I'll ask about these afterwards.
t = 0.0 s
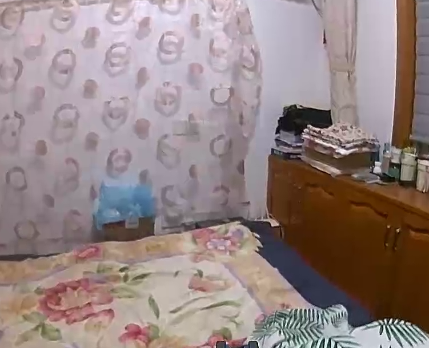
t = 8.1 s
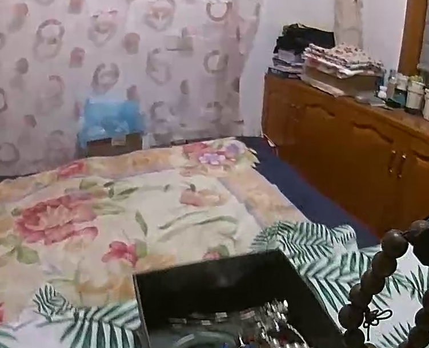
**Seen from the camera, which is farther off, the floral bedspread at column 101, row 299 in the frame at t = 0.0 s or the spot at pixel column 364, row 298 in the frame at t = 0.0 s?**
The spot at pixel column 364, row 298 in the frame at t = 0.0 s is the more distant one.

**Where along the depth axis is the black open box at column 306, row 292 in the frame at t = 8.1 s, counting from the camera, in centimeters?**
It's about 25cm away.

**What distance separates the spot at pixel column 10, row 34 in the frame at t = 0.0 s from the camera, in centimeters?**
That's 169cm.

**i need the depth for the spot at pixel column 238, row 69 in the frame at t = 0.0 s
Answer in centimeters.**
Close to 220cm.

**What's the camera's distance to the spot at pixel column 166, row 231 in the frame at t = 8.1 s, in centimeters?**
Roughly 93cm from the viewpoint.

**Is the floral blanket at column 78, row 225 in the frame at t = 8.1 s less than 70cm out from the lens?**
No.

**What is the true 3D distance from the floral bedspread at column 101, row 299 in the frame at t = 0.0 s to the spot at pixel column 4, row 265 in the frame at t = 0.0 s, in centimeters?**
I'd say 52cm.

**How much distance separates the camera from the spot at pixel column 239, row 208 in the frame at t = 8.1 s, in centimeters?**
About 105cm from the camera.

